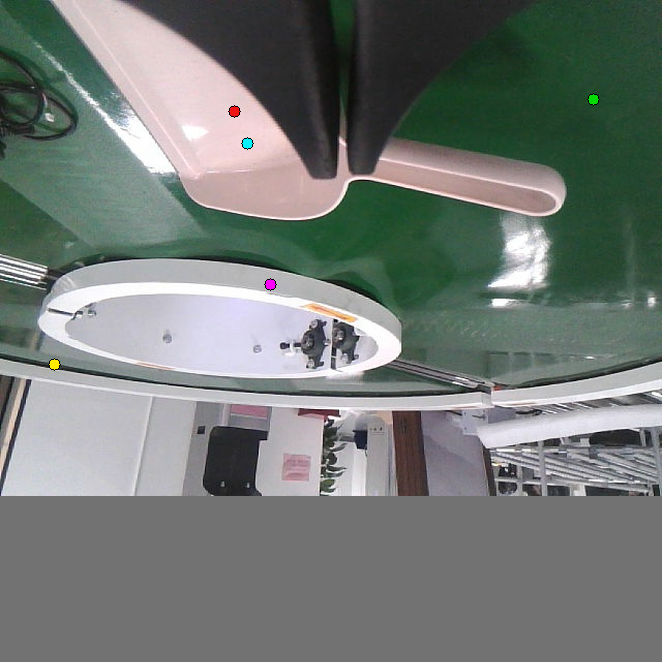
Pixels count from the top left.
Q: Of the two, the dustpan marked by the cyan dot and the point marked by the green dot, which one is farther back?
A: dustpan marked by the cyan dot
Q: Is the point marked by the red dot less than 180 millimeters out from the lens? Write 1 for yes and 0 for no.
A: 0
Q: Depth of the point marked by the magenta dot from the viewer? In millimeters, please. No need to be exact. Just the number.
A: 623
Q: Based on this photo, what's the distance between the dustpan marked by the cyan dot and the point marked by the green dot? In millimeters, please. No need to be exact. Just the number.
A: 246
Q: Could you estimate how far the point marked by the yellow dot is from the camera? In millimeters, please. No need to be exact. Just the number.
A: 1397
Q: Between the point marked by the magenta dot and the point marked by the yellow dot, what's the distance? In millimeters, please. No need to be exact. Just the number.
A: 1068
